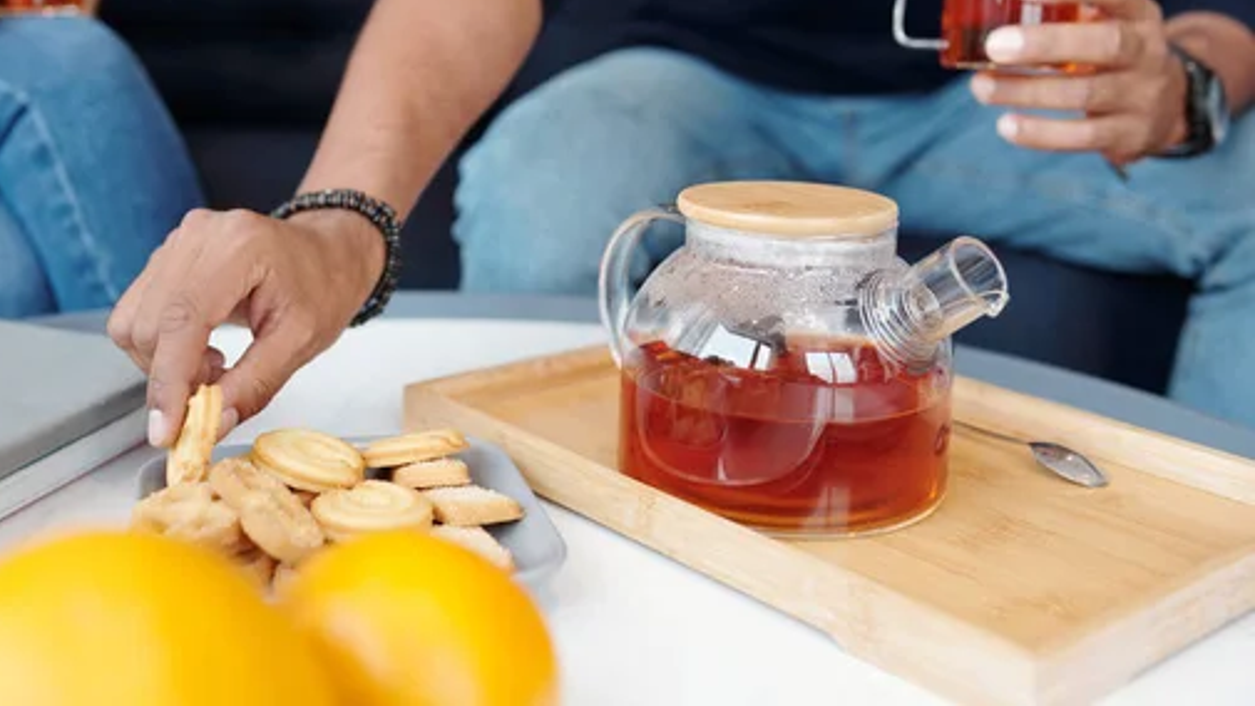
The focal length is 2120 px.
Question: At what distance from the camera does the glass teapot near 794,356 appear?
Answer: 85.4 cm

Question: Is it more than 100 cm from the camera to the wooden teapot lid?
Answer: no

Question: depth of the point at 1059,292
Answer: 151.8 cm

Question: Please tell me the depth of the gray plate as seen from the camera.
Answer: 87.9 cm

